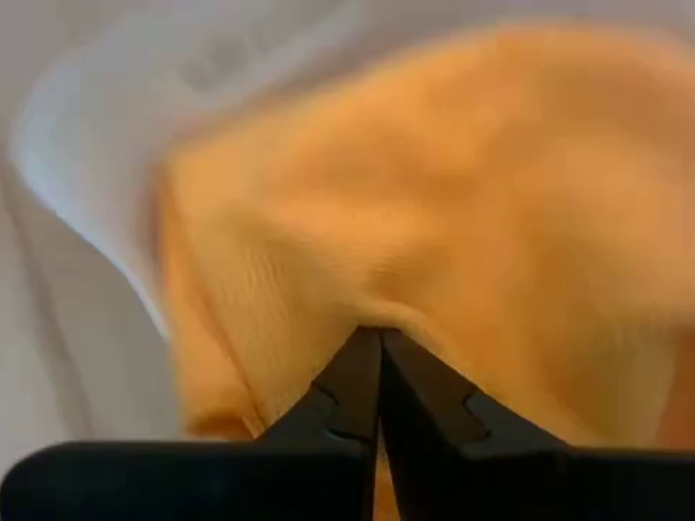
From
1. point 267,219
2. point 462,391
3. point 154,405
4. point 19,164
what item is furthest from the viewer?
point 19,164

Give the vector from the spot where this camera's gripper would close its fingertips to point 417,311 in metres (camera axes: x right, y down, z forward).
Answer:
(0.009, -0.007, 0.004)

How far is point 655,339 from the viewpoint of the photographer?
4.52 inches

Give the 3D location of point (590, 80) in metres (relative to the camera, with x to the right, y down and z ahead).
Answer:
(0.064, -0.048, 0.126)

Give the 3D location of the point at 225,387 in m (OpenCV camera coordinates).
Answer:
(-0.029, 0.030, 0.108)

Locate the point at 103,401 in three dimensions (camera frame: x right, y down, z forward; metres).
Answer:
(-0.088, 0.051, 0.166)

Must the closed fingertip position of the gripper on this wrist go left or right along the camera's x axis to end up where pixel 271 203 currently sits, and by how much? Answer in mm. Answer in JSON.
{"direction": "left", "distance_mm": 27}

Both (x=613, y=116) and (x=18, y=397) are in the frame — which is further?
(x=18, y=397)

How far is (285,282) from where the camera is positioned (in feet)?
0.36

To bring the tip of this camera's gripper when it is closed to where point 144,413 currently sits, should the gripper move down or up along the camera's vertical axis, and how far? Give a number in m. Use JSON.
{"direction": "down", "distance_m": 0.035}

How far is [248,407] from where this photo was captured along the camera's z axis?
10.9cm

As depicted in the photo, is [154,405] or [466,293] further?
[154,405]

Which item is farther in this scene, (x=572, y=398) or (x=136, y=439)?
(x=136, y=439)

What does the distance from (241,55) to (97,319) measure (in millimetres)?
121

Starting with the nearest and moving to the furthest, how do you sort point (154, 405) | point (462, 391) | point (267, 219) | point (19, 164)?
point (462, 391)
point (267, 219)
point (154, 405)
point (19, 164)

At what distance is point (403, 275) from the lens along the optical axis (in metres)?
0.11

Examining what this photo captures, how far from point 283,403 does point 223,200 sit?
0.05 meters

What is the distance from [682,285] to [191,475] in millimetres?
121

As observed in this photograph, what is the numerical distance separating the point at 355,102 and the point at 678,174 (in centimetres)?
8.5

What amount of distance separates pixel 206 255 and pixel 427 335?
5.7 centimetres

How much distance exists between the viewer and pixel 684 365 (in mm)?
117

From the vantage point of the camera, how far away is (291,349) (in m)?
0.11

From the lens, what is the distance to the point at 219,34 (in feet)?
0.65

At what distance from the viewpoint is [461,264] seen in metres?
0.12

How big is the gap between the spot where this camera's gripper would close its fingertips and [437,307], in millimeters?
18

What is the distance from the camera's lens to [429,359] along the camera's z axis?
8.6cm

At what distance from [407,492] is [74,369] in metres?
0.14
